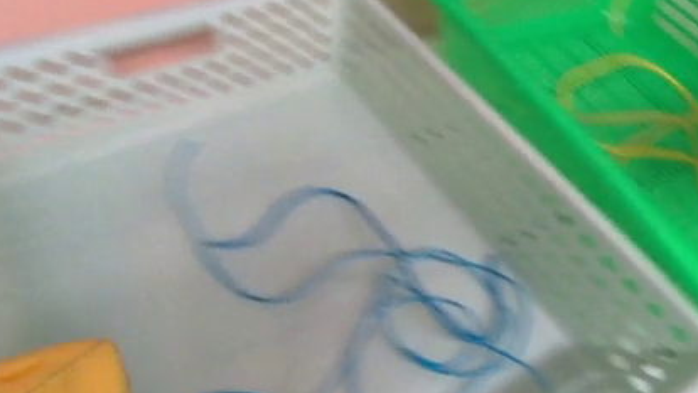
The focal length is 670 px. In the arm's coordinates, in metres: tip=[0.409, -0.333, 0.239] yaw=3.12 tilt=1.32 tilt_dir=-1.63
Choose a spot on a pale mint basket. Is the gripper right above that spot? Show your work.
Pale mint basket: at (162, 43)
Where the gripper would land: below the image
Gap right in the image ~ -0.150 m
Gap up in the image ~ 0.288 m
Image right, in the arm's axes = (cos(yaw), sin(yaw)) = (cos(3.12), sin(3.12)) = (-1.000, 0.022)
Image up, in the arm's axes = (-sin(yaw), cos(yaw)) = (-0.022, -1.000)
Move = gap right * image right + gap up * image up = -0.150 * (-1.000, 0.022) + 0.288 * (-0.022, -1.000) = (0.144, -0.291) m
Goal = tip + move = (0.409, -0.333) + (0.144, -0.291) = (0.553, -0.624) m
Distance to move = sqrt(0.144**2 + (-0.291)**2) = 0.325 m
Lined up (within 0.02 m)? 0.325 >= 0.02, so no
